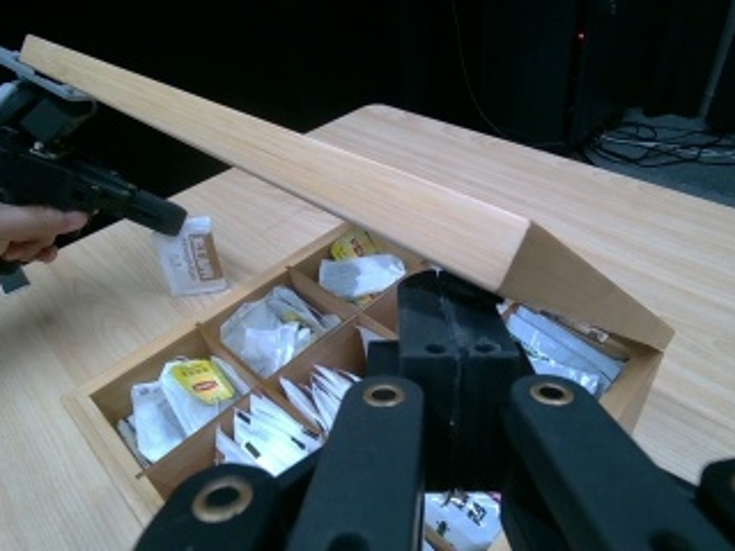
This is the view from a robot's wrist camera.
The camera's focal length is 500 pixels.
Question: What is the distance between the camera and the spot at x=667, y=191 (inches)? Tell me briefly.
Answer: Around 19.2 inches.

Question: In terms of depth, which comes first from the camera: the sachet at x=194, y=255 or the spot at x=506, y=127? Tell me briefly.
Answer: The sachet at x=194, y=255 sits closer.

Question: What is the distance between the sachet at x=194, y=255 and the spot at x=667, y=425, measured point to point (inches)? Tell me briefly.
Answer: Just about 14.6 inches.

